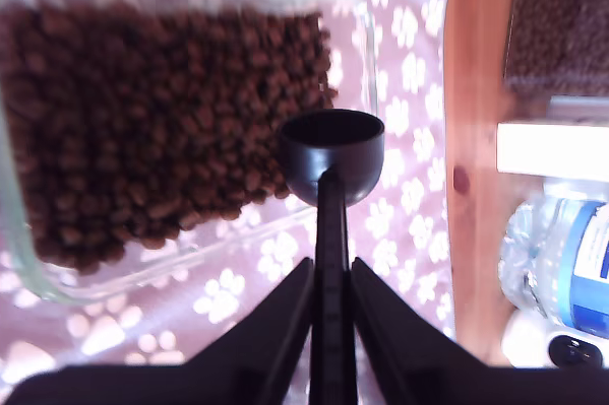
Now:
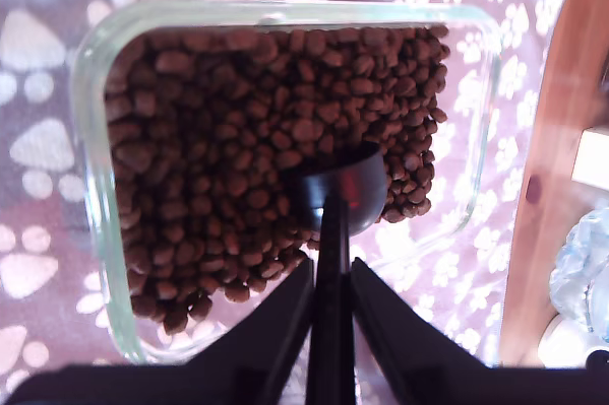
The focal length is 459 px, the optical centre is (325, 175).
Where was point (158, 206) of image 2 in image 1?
[56, 157]
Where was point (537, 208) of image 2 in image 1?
[468, 199]
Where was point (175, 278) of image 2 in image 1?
[82, 226]
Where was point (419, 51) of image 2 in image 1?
[300, 31]
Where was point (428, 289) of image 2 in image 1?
hidden
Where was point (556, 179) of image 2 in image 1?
[481, 171]
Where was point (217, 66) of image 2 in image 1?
[105, 37]
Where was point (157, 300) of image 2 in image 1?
[64, 246]
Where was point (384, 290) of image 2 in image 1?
on the gripper
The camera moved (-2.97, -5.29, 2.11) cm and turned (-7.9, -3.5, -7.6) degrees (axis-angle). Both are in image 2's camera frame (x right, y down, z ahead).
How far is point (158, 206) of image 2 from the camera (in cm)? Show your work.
Same point in image 1: (56, 157)
Lens distortion: small
Without the rotation = (56, 157) rotated by (7.9, 3.5, 7.6) degrees = (96, 61)
Disparity in y = 61 − 206 = -145 px
Pixels from centre = 61 − 175 = -114 px
Depth = (focal length × move down − pixels from centre × move ahead) / disparity = (459 × (-5.29) − (-114) × 2.11) / (-145) = (-2428.11 − (-240.54)) / (-145) = -2187.57 / (-145) = 15.1 cm
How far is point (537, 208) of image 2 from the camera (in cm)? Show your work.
Same point in image 1: (468, 199)
Lens distortion: small
Without the rotation = (468, 199) rotated by (7.9, 3.5, 7.6) degrees = (499, 157)
Disparity in y = 157 − 208 = -51 px
Pixels from centre = 157 − 175 = -18 px
Depth = (focal length × move down − pixels from centre × move ahead) / disparity = (459 × (-5.29) − (-18) × 2.11) / (-51) = (-2428.11 − (-37.98)) / (-51) = -2390.13 / (-51) = 46.9 cm
